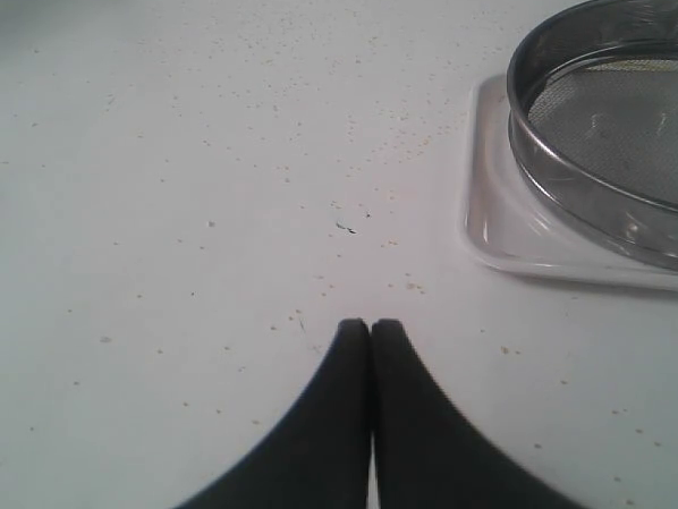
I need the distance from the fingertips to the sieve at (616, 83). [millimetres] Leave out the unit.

352

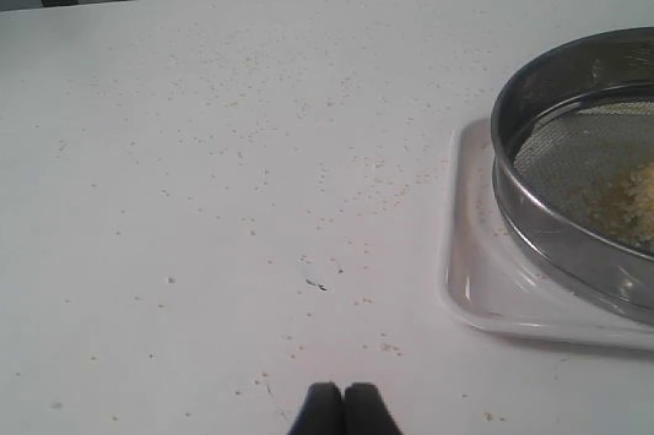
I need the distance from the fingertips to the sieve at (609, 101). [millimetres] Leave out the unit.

366

